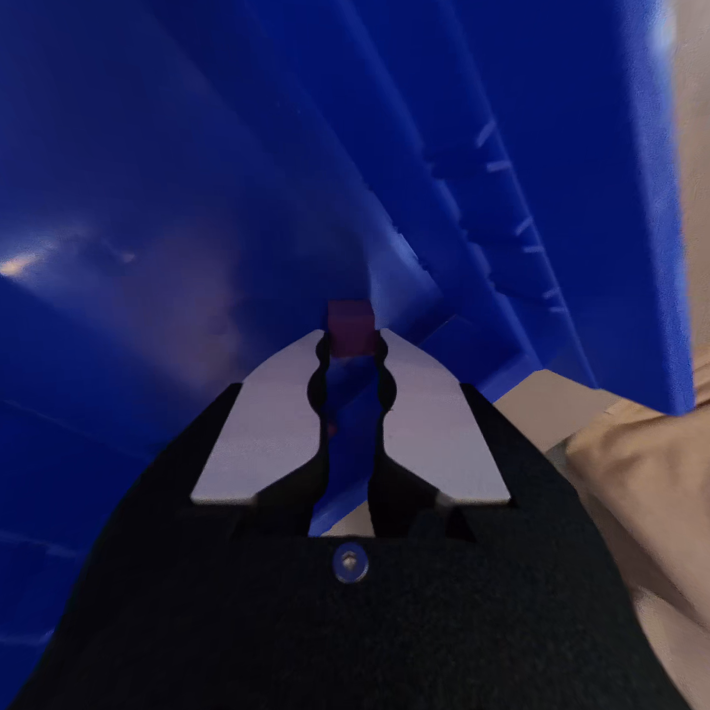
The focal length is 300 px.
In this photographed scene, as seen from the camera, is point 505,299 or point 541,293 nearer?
point 541,293

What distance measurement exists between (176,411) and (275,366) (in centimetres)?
9.2

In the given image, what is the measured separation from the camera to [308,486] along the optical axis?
0.231 ft

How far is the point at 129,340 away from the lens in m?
0.136

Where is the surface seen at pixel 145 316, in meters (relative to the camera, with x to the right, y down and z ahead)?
(-0.093, -0.017, 0.132)

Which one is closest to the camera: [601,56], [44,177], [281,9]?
[601,56]

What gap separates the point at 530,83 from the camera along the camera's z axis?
0.049 metres

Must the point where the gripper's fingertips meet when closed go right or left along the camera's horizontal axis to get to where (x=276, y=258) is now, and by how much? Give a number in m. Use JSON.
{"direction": "left", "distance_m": 0.034}

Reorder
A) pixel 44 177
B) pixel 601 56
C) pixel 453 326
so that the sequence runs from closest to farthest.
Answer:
1. pixel 601 56
2. pixel 44 177
3. pixel 453 326

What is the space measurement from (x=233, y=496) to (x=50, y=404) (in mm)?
142

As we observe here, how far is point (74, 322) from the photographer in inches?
5.00

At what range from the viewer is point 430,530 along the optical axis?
0.056 m

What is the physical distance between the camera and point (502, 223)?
0.080m

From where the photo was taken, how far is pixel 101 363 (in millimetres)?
137

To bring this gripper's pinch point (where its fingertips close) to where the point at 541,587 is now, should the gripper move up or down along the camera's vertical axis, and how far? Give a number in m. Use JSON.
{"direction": "down", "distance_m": 0.045}

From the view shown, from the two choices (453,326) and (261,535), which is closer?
(261,535)

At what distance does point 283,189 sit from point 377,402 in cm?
11.5

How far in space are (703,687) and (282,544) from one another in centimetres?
47.4

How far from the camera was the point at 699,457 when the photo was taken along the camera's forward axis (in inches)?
13.02

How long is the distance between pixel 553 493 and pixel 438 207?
0.087 metres

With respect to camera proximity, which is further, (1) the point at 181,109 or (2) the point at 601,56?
(1) the point at 181,109

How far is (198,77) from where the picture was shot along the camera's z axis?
10.1cm

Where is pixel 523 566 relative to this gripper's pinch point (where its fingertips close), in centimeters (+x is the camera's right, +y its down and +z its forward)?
(3.1, 4.6, -9.1)

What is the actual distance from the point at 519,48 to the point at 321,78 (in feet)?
0.237

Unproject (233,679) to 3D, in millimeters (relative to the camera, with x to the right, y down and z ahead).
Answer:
(-15, 41, 38)

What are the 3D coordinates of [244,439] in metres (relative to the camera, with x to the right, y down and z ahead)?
(-0.028, 0.021, 0.075)

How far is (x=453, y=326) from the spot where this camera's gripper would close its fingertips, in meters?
0.060
